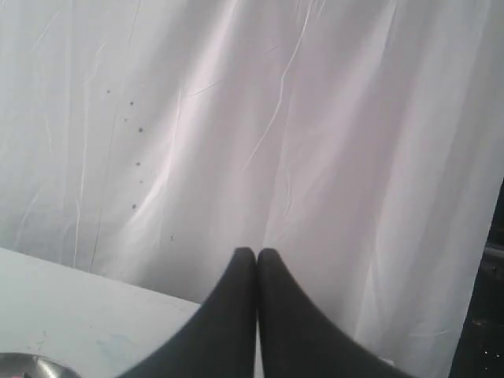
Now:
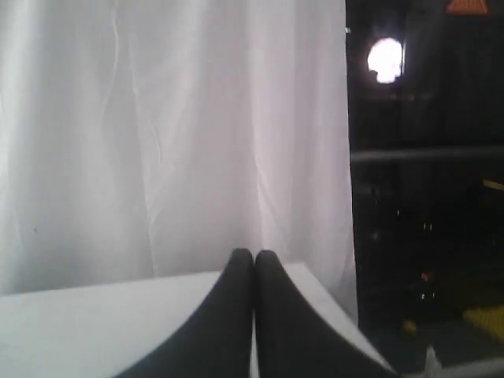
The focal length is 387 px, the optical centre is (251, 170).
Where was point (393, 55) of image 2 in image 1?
out of view
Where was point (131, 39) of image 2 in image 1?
[296, 104]
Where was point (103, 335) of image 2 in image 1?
hidden
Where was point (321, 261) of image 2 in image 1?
[413, 360]
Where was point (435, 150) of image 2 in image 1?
out of view
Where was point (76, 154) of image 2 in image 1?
[220, 188]
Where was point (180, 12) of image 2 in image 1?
[347, 89]
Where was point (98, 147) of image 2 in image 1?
[239, 187]
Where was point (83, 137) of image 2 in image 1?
[230, 175]
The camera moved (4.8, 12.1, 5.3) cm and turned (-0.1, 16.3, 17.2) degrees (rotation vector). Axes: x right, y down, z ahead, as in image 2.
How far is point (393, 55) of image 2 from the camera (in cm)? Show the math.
In image 1: out of view, so can't triangulate
Depth by eye ≈ 138.8 cm
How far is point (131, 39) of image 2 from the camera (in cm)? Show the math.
In image 1: (296, 104)
Lens distortion: small
With the camera's turn undone = (296, 104) rotated by (0.1, -16.3, -17.2) degrees = (165, 108)
Shift in y = 108 - 39 = 69 px
Pixels from centre = 108 - 170 = -62 px
Depth = (focal length × move down - pixels from centre × move ahead) / shift = (387 × 12.1 - (-62) × 5.3) / 69 = (4682.7 - (-328.6)) / 69 = 5011.3 / 69 = 72.6 cm
